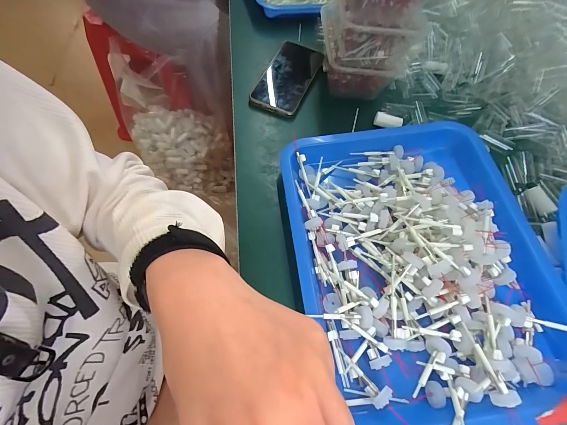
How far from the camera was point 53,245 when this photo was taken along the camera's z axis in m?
0.201

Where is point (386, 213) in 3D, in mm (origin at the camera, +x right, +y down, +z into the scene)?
(115, 1, 308)

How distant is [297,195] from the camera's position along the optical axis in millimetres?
337

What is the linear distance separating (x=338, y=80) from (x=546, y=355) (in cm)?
44.6

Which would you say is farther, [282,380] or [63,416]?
[63,416]

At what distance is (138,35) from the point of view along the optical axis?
0.769 meters

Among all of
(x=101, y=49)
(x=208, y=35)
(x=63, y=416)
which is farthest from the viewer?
(x=101, y=49)

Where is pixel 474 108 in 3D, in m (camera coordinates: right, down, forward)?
(0.331, -0.180, 0.481)

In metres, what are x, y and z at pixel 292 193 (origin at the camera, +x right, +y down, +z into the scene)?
(0.011, -0.023, 0.335)

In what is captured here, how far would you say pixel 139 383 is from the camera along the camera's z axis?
0.360 meters

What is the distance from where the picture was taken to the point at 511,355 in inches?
10.53

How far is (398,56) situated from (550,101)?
28.3cm

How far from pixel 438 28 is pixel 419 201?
0.418 metres

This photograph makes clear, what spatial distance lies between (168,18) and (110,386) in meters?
0.882

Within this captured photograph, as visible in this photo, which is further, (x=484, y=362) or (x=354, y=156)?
(x=354, y=156)

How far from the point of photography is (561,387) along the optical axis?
25.4 cm

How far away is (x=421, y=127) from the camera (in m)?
0.378

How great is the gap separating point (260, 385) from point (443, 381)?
0.747 ft

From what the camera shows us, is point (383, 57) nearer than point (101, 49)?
Yes

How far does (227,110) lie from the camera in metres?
1.062

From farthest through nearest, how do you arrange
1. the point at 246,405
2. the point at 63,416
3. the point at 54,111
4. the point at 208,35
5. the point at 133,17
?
the point at 208,35, the point at 133,17, the point at 63,416, the point at 54,111, the point at 246,405

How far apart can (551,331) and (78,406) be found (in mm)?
463

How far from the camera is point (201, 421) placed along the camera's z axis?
0.114 meters
